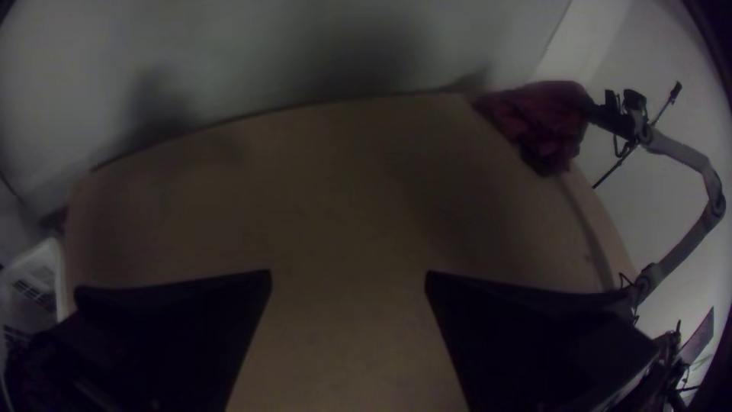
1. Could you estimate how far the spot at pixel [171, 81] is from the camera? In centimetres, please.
~37.1 centimetres
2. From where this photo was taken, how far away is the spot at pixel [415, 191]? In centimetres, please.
~39.0 centimetres
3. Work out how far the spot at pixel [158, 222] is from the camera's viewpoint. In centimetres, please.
~29.3 centimetres
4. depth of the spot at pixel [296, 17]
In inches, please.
~15.1 inches
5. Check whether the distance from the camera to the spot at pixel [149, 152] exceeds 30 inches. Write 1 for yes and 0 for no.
0
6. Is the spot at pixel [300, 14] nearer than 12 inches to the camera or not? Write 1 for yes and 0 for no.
0
